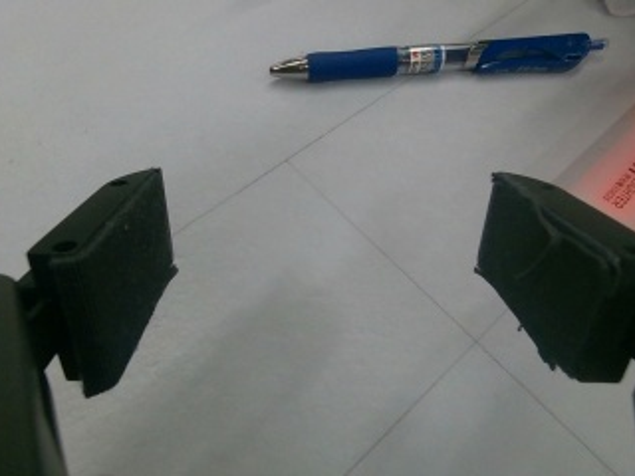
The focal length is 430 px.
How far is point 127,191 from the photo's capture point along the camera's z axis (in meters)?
0.089

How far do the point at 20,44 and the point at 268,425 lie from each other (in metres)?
0.202

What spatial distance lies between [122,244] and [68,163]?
0.104 metres

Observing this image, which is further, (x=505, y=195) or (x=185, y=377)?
(x=185, y=377)

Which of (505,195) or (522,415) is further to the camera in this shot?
(522,415)

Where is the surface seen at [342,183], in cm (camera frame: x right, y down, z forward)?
(0.9, -2.1, 16.3)

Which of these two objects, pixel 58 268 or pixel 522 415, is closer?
pixel 58 268

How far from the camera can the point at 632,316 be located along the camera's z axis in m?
0.073

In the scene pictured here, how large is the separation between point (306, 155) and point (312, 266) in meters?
0.047

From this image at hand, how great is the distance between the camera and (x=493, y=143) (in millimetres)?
174

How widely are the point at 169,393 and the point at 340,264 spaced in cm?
6.7

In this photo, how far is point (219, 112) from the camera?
0.177 m

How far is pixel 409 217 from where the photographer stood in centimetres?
15.7

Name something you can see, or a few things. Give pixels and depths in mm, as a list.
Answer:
- pen (433, 60): 186 mm

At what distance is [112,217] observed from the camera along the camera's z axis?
0.260 ft

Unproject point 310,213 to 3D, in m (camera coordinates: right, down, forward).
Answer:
(-0.003, -0.009, 0.156)

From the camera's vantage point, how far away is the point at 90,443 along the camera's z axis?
0.383ft

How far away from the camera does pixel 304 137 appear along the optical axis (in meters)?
0.172
